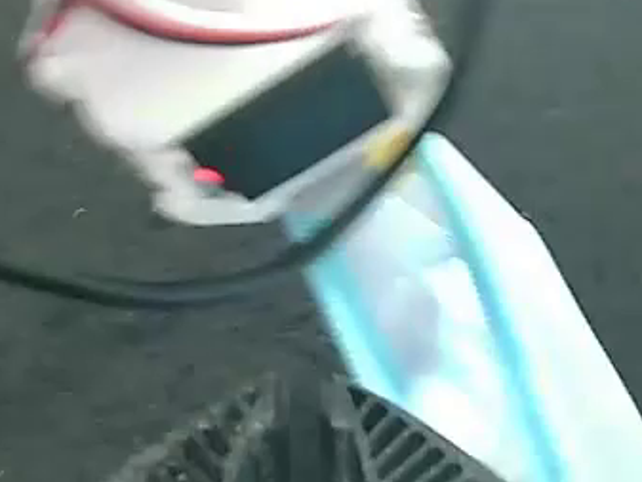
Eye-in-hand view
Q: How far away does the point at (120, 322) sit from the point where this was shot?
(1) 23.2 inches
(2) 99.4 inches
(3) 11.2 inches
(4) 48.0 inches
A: (3) 11.2 inches
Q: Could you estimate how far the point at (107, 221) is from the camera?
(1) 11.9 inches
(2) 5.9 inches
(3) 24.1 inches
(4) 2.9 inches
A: (1) 11.9 inches
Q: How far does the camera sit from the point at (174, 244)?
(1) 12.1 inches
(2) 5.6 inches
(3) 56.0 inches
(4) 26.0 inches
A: (1) 12.1 inches
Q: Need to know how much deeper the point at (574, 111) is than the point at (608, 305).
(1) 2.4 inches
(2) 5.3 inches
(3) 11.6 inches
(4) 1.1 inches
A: (1) 2.4 inches
